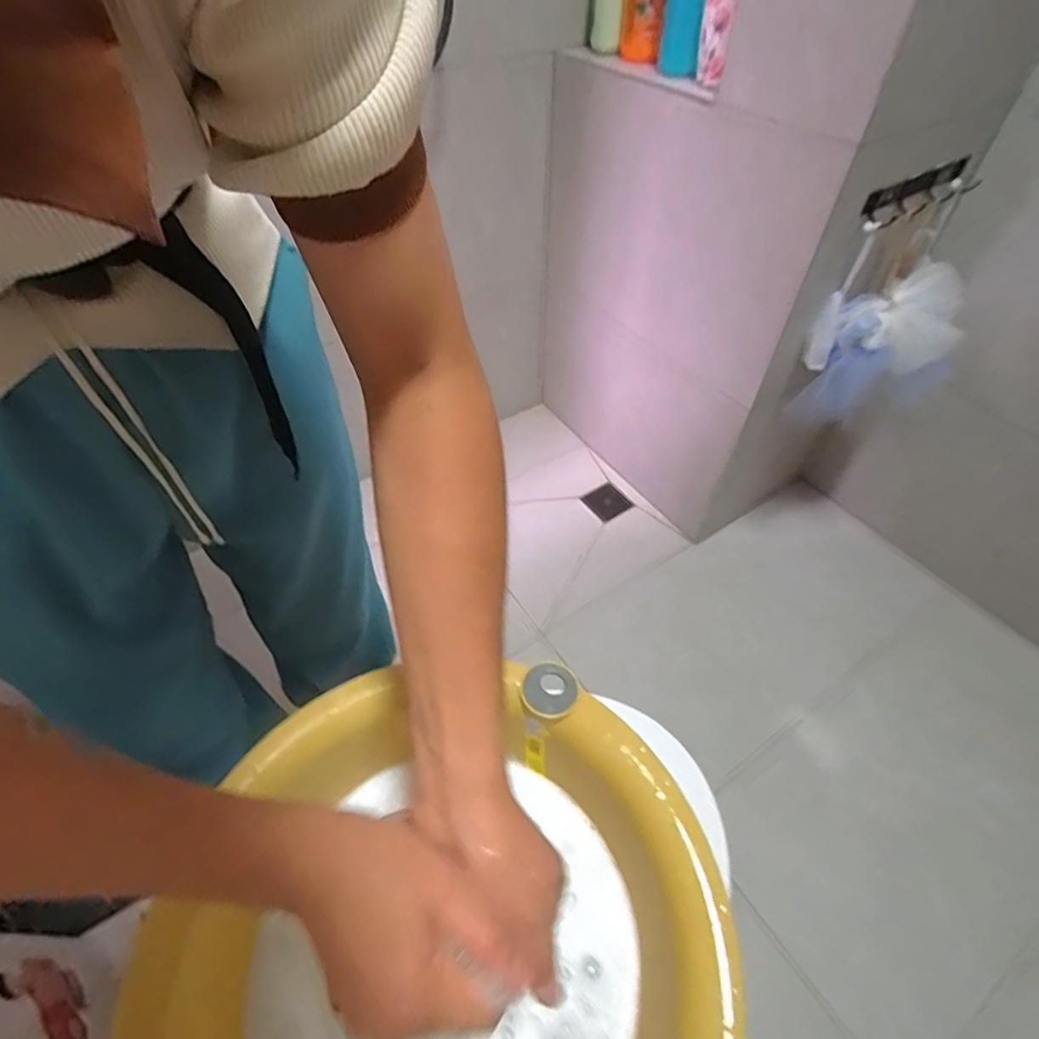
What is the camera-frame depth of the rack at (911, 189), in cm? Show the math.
Opposite edges: (862, 226), (976, 183)
True span parallel to the image plane ≈ 17.6 cm
Span in the image = √((976 - 862)² + (226 - 183)²) = 122 px
Focal length ≈ 550 px
Distance from the camera = focal length · true span / span in the image = 550 · 17.6 / 122 = 79.3 cm
